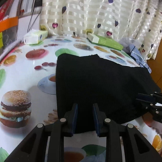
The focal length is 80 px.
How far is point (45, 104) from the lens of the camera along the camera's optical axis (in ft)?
0.405

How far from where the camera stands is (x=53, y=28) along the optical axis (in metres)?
0.458

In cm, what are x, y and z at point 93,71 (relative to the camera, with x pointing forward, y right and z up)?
(19.5, 3.3, 2.6)

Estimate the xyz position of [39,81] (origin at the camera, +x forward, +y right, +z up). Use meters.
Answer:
(0.157, -0.093, 0.001)

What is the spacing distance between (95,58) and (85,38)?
1.125ft

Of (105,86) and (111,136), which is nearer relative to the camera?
(111,136)

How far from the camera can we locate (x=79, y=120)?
109mm

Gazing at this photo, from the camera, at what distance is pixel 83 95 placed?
14.1 cm

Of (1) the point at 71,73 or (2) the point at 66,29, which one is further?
(2) the point at 66,29

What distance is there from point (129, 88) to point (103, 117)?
0.150 meters

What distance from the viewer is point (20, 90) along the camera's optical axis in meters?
0.126

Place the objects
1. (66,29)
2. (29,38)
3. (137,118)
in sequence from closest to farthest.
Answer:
(137,118), (29,38), (66,29)

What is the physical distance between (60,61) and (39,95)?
0.336 ft

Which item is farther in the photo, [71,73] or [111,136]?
[71,73]

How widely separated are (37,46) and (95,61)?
0.875ft

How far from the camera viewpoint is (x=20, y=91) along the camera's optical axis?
12.6cm

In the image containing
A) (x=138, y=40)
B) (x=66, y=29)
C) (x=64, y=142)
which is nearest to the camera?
(x=64, y=142)

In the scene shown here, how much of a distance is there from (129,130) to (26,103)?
164 mm

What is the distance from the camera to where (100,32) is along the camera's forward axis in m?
0.538

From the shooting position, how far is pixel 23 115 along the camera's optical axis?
9.7 cm

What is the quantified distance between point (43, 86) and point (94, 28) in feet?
1.919

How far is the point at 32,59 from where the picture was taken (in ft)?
0.689

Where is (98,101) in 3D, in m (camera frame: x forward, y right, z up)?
(0.137, 0.033, -0.038)
